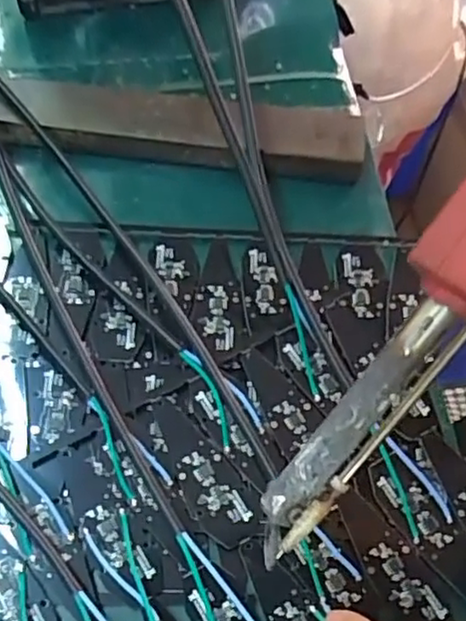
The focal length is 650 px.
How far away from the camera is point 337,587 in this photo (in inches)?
9.27

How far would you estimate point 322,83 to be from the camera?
15.17 inches

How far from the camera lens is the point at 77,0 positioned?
398 millimetres

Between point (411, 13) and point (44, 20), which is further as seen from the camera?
point (411, 13)

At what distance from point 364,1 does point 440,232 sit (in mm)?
519

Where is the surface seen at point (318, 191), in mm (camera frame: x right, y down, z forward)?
(42, -56, 352)

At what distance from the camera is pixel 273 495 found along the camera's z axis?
0.201m

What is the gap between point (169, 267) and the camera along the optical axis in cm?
30.9

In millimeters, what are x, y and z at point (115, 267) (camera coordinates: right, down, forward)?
(-55, -17, 310)

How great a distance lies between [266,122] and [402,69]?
0.414 meters

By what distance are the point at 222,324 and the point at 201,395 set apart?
0.039 m

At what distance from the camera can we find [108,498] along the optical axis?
246 mm

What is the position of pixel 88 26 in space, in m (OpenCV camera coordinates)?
(-0.082, -0.152, 0.398)

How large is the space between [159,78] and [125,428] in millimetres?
207

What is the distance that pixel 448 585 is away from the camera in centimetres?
23.9

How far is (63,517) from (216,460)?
6.5cm

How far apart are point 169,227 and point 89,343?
73mm

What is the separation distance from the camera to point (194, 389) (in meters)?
0.273

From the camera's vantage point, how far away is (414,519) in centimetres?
25.1
